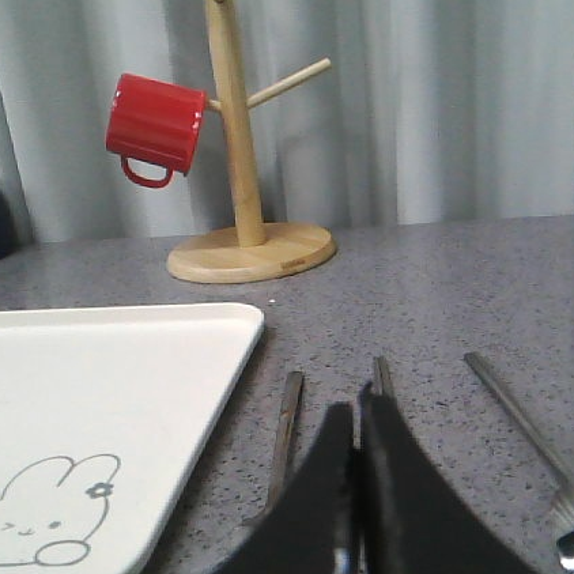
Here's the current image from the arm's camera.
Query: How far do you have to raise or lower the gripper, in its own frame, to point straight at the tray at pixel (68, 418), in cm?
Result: down 13
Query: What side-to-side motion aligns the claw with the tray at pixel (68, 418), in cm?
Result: left 15
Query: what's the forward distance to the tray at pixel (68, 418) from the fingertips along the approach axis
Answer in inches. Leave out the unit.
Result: 8
